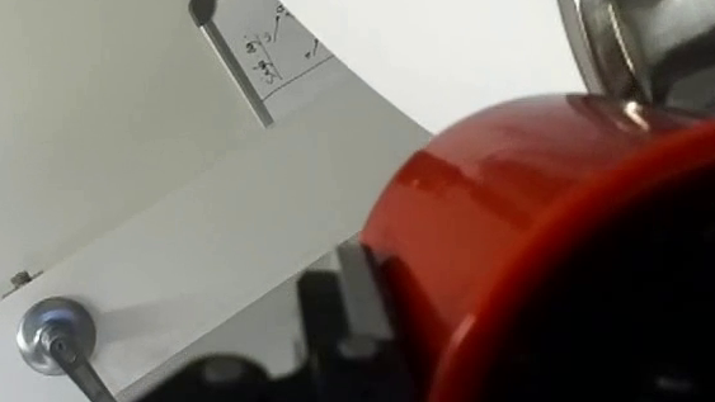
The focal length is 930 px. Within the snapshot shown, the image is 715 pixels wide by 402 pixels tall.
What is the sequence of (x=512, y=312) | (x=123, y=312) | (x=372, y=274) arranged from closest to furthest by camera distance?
(x=512, y=312) → (x=372, y=274) → (x=123, y=312)

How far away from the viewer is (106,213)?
4.492 feet

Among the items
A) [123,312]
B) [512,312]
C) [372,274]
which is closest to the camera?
[512,312]

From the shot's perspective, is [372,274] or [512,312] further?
[372,274]

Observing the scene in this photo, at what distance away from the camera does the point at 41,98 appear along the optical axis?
133.5 cm

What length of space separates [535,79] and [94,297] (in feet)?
2.78

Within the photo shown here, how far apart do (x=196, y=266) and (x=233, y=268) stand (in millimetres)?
50

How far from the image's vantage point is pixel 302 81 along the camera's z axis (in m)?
1.47

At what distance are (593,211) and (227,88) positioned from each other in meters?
1.34

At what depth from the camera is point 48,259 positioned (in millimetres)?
1340

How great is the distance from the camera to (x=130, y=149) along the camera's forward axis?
1.38 metres

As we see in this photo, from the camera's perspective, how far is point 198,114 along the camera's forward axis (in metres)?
1.42

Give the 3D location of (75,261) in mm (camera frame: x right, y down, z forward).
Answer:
(-362, 79, 1161)

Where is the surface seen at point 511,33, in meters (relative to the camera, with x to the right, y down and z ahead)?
(0.069, -0.077, 0.445)

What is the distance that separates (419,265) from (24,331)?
1.07m

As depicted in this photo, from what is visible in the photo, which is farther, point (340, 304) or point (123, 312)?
point (123, 312)

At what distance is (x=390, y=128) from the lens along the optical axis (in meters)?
1.32

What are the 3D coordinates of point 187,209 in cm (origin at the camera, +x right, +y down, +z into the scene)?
(-22.5, 1.2, 121.4)

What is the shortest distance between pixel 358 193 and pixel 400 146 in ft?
0.29

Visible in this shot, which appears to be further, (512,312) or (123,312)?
(123,312)

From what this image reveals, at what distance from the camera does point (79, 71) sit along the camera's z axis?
4.439 feet

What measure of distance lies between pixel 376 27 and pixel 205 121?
895 mm

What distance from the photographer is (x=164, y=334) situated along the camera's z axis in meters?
1.20
